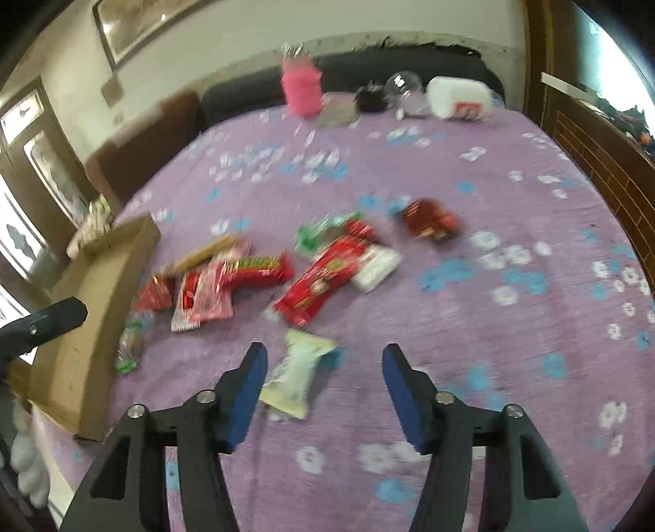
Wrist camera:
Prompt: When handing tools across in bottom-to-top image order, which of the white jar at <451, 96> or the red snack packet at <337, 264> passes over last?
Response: The white jar.

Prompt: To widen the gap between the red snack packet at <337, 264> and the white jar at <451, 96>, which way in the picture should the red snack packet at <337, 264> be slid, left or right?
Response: Left.

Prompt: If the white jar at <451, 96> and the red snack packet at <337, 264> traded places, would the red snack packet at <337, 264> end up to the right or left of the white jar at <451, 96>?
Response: Right.

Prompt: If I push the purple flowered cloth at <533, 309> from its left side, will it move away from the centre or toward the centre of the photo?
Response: Away from the centre.

